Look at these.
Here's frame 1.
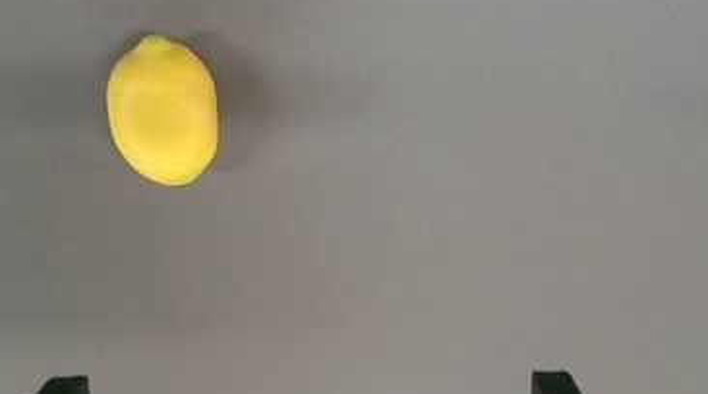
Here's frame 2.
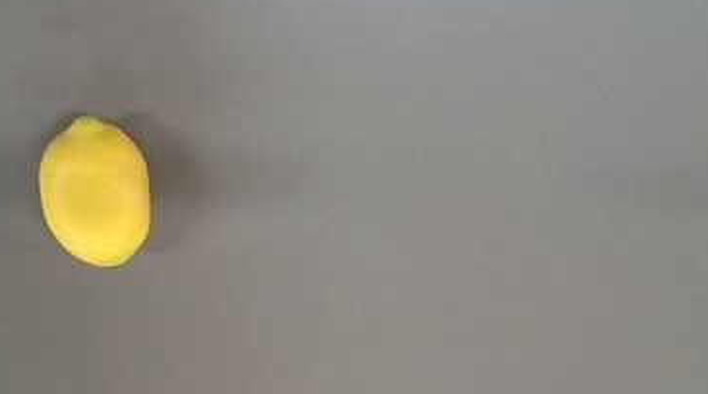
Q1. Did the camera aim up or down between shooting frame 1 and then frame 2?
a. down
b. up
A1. b

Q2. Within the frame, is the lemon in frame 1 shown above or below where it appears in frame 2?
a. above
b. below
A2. a

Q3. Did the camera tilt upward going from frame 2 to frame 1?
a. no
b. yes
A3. a

